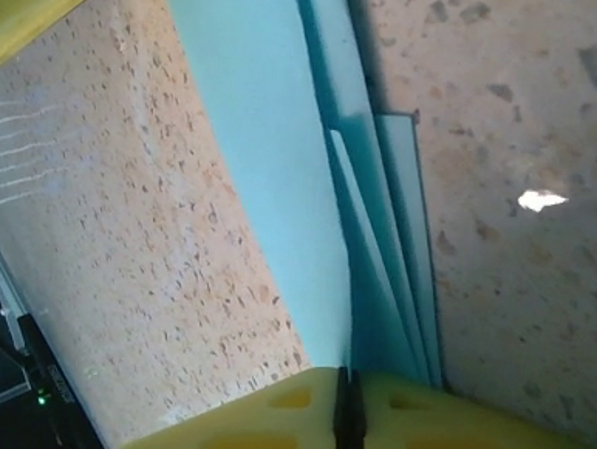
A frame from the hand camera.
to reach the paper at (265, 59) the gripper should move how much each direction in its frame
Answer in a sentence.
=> You'd move 0.5 inches left, 1.9 inches up and 0.8 inches forward.
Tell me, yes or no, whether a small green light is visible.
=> Yes, a small green light is visible on the dark object at the left.
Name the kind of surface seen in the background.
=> A speckled, stone-like surface
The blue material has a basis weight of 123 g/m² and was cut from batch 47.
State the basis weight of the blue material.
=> 123 g/m²
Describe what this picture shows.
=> Yellow gripper fingers close around flat, light blue, paper-like strips above a speckled surface.
